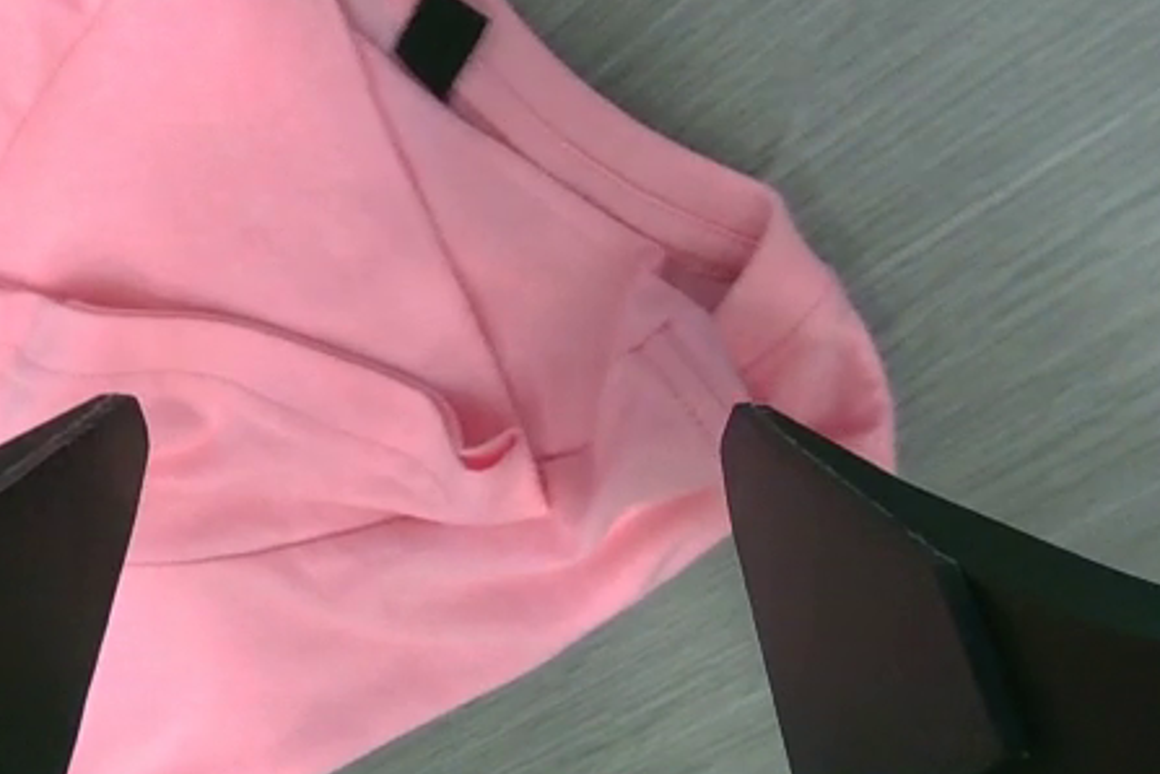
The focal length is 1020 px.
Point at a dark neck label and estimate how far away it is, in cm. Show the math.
Position in the image: (442, 37)
Edge pixels: (417, 78), (459, 1)
Apparent span = √((459 − 417)² + (78 − 1)²) = 88 px
Actual span ≈ 1.9 cm
Distance from the camera = focal length × actual span ÷ apparent span = 1020 × 1.9 ÷ 88 = 22.0 cm
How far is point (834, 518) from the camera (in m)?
0.109
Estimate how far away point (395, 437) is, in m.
0.245
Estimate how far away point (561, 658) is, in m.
0.250
